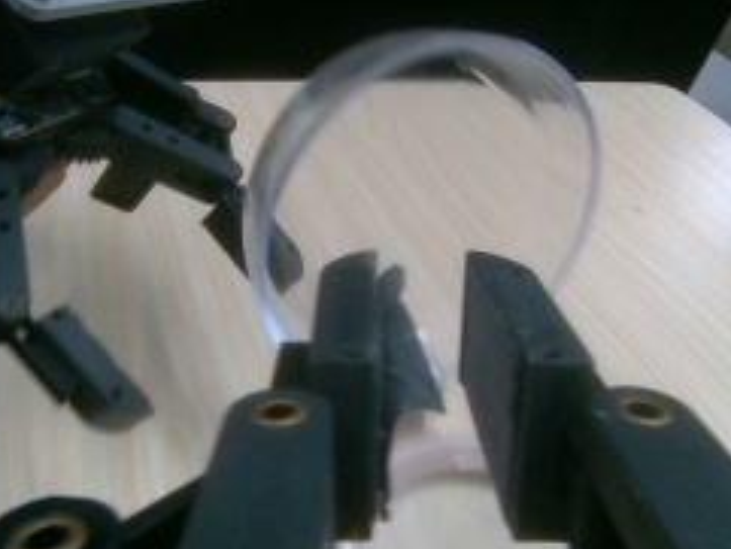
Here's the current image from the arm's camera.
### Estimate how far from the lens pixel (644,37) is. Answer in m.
Estimated at 1.110 m.

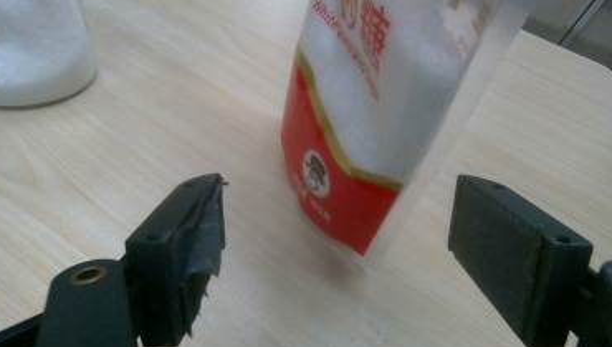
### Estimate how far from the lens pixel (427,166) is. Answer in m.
Estimated at 0.130 m.

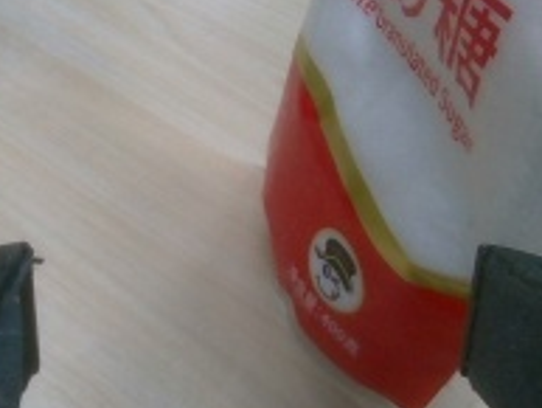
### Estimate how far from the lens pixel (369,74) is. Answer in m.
Estimated at 0.156 m.

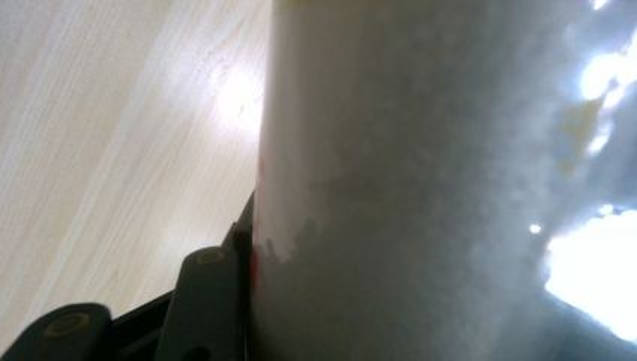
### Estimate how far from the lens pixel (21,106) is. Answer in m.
Estimated at 0.151 m.

